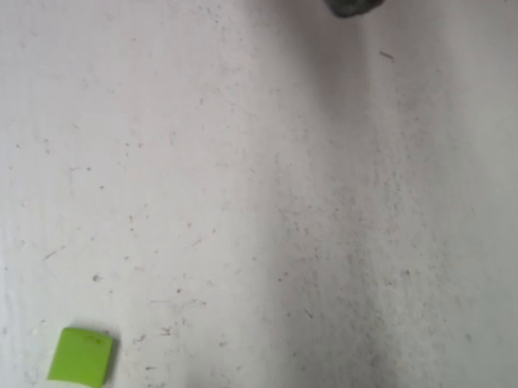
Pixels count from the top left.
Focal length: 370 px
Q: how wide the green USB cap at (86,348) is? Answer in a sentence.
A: I'd say 1.8 centimeters.
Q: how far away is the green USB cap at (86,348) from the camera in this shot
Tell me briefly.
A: About 12.9 centimeters.
